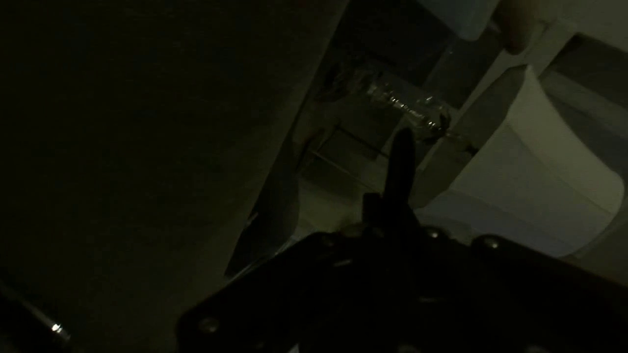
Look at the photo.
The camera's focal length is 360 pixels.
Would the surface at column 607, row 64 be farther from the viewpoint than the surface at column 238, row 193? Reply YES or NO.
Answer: YES.
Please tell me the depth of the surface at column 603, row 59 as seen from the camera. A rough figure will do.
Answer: 1.6 m.
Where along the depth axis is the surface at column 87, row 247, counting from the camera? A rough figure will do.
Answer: 0.3 m.
